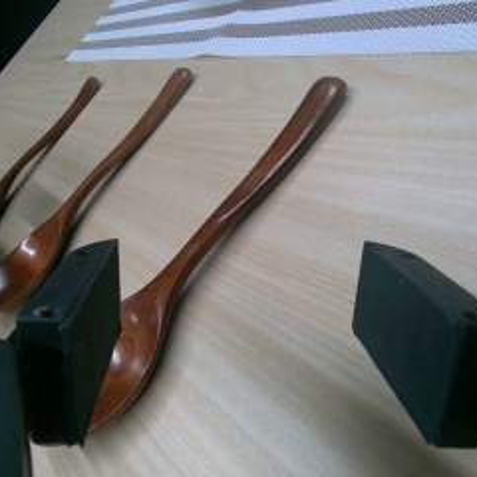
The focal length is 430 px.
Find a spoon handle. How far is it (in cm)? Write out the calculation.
Location: (318, 108)
Opposite edges: (159, 300), (340, 81)
Size in pixels = sqrt((340 - 159)^2 + (300 - 81)^2) = 284 px
Physical size: about 11.3 cm
Depth = focal length * physical size / size in pixels = 430 * 11.3 / 284 = 17.1 cm
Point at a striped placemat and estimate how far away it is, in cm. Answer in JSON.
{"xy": [148, 28], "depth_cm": 34.6}
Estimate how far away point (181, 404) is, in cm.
14.8
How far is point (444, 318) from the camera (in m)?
0.066
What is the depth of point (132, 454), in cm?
14.9
